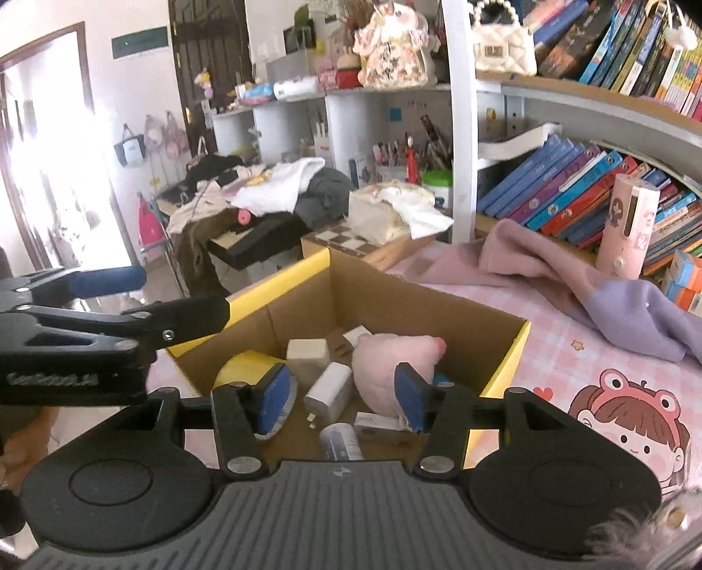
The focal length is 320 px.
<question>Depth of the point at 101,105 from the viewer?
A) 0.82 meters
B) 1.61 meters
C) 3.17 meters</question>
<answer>B</answer>
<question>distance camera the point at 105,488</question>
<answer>0.04 meters</answer>
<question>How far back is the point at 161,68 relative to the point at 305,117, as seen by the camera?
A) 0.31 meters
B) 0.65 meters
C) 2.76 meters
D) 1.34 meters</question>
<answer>B</answer>
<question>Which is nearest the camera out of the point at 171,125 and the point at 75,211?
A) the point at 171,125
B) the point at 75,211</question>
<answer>A</answer>
